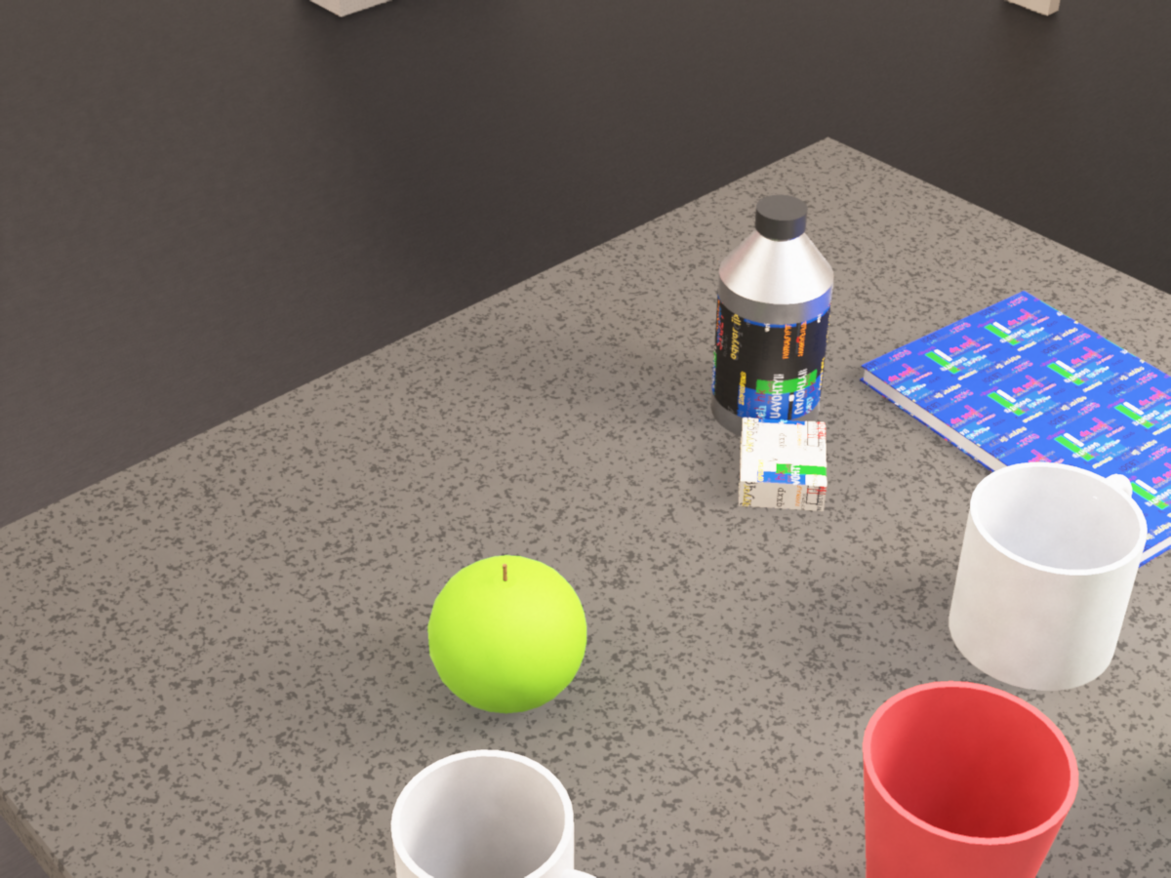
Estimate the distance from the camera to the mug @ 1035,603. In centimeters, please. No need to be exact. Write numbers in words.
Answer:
Eighty-two centimetres
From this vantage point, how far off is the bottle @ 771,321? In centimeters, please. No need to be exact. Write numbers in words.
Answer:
Ninety-six centimetres
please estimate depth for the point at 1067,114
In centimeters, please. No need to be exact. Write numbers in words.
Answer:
Three hundred eighteen centimetres
